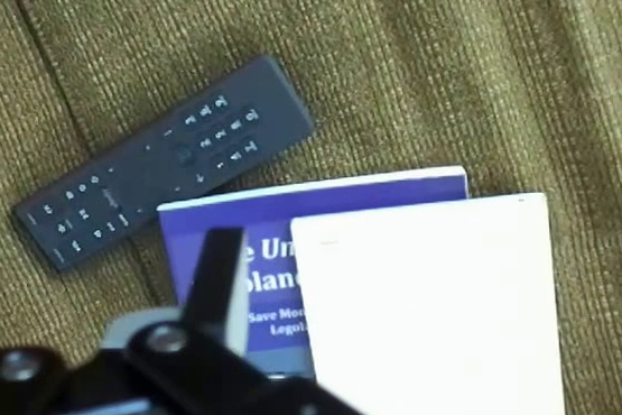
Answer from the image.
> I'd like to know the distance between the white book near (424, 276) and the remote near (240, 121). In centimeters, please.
My estimate is 12.1cm.
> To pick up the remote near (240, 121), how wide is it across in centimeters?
Maybe 4.0cm.
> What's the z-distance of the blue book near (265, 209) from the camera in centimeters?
That's 41.6cm.
